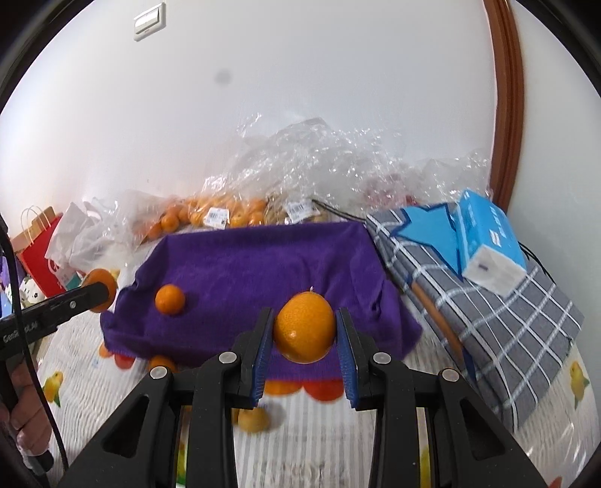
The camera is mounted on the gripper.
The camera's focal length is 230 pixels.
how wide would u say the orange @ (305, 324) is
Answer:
3.0 centimetres
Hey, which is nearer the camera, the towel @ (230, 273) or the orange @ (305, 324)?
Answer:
The orange
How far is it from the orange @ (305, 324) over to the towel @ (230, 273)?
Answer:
23.5 centimetres
